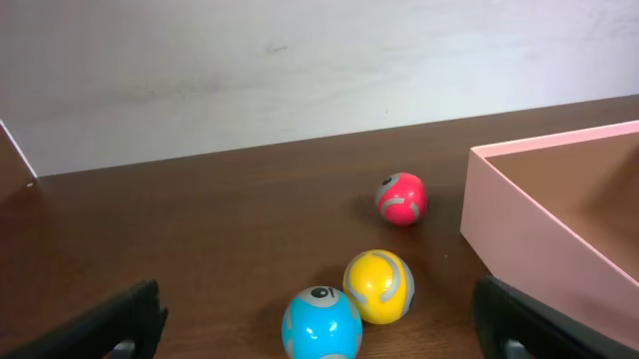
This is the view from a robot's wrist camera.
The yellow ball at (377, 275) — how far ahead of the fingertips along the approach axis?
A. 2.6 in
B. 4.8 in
B
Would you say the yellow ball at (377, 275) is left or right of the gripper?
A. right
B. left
A
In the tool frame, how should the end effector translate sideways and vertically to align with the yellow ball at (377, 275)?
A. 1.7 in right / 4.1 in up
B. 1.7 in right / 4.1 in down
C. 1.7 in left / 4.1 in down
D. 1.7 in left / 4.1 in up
B
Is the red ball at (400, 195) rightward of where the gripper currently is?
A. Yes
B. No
A
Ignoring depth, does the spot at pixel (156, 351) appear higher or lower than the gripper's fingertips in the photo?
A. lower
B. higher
A
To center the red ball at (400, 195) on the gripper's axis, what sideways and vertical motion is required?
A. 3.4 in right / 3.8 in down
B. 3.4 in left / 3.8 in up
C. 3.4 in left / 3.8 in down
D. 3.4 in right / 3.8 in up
A
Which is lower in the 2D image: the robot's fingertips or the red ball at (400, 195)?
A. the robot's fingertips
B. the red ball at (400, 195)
A
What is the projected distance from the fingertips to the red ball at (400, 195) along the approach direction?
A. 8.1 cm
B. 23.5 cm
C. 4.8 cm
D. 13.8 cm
B
